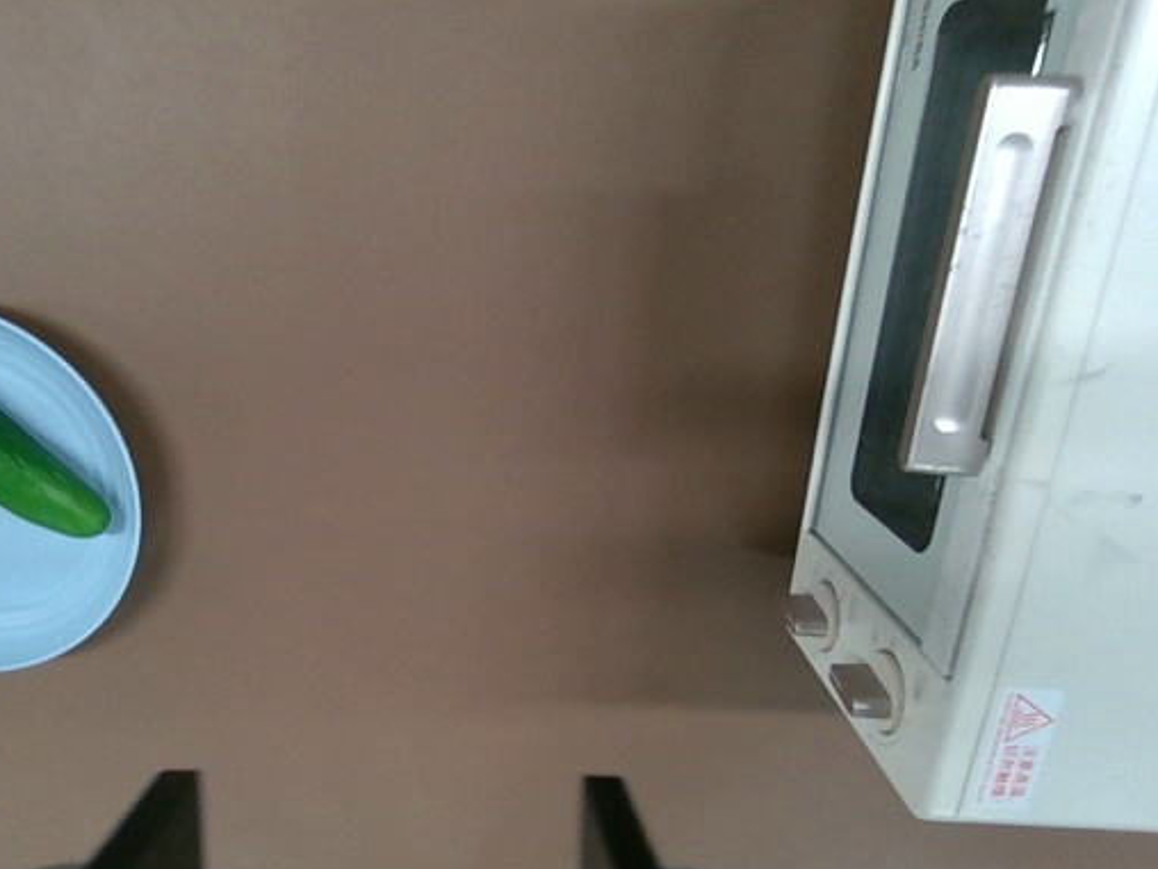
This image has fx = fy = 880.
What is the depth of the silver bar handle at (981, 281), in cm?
28.8
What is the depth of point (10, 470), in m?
0.482
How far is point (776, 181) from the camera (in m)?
0.468
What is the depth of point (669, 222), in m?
0.476
